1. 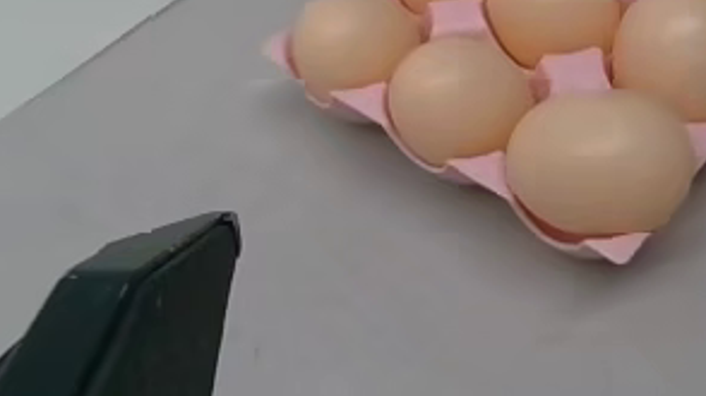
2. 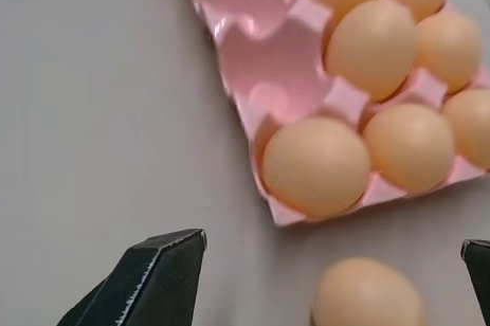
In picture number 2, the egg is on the right.
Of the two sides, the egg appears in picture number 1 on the right.
